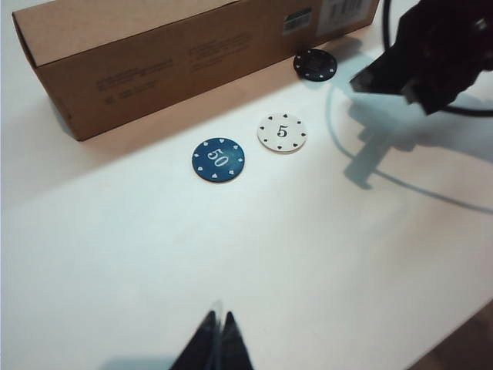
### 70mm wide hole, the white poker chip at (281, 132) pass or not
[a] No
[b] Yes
b

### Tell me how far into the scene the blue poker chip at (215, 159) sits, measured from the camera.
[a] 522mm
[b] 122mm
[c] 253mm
c

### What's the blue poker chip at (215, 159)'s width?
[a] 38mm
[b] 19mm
a

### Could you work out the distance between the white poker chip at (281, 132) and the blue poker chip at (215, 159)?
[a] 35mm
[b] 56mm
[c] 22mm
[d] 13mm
b

